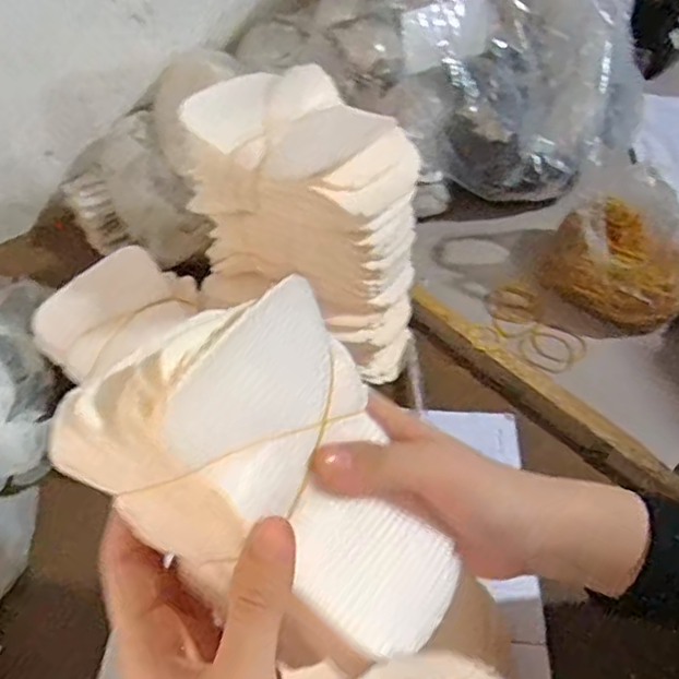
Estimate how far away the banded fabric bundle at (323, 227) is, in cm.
49.8
